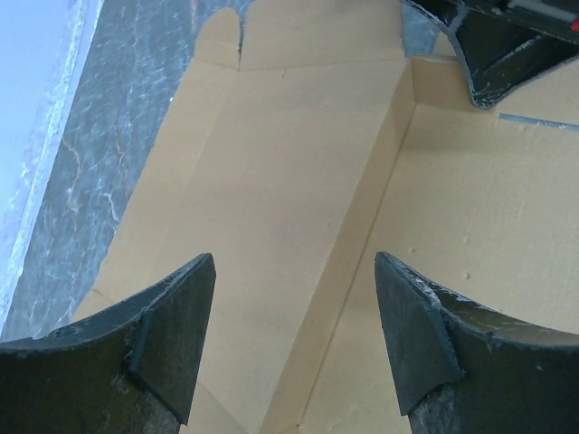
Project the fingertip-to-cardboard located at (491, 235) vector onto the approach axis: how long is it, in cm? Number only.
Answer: 5.7
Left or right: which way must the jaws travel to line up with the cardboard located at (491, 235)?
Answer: right
